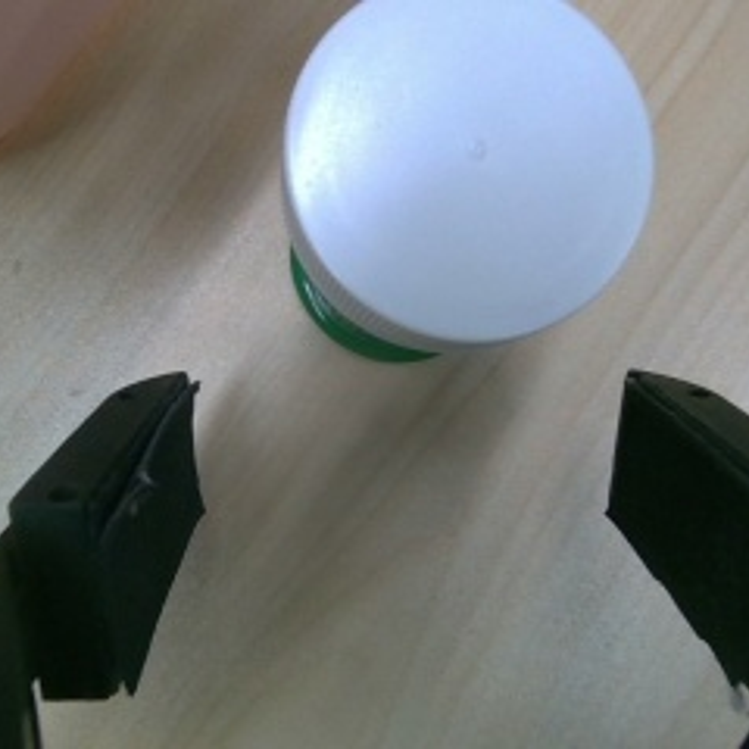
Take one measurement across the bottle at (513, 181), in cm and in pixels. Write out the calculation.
Real span: about 3.9 cm
Edges: (285, 181), (650, 181)
Apparent span = 650 - 285 = 365 px
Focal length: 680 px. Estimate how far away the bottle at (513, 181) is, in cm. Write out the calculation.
Distance from the camera = focal length * real span / apparent span = 680 * 3.9 / 365 = 7.3 cm
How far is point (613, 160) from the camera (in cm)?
7.3
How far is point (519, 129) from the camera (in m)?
0.072
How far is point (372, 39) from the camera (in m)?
0.071
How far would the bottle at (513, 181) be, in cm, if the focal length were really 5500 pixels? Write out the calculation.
Distance from the camera = focal length * real span / apparent span = 5500 * 3.9 / 365 = 58.8 cm
